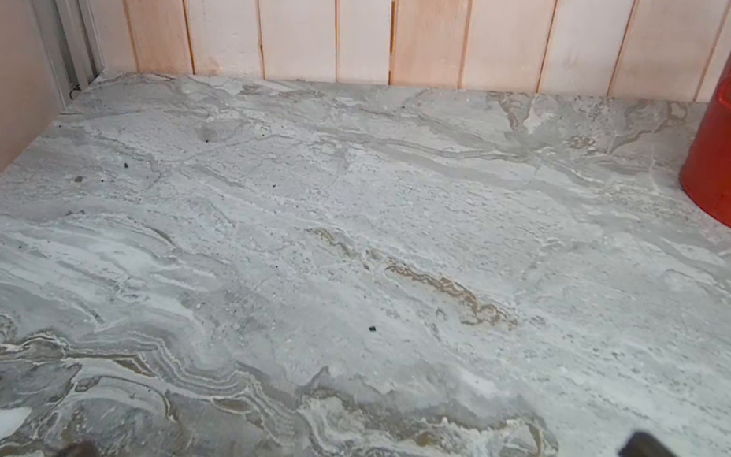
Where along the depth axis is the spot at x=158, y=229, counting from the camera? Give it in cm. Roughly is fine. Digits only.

31

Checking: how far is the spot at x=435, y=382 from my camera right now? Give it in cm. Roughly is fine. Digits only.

25

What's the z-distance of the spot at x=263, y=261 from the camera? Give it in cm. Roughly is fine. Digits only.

29

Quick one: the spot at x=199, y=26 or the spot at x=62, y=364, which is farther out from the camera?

spot at x=199, y=26

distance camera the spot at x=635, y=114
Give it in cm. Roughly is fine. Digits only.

42

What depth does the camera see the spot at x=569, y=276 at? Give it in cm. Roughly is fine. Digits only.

29

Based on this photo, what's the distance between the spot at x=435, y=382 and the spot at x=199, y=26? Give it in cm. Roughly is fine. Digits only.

34

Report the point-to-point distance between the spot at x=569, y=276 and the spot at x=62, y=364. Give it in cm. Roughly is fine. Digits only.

25

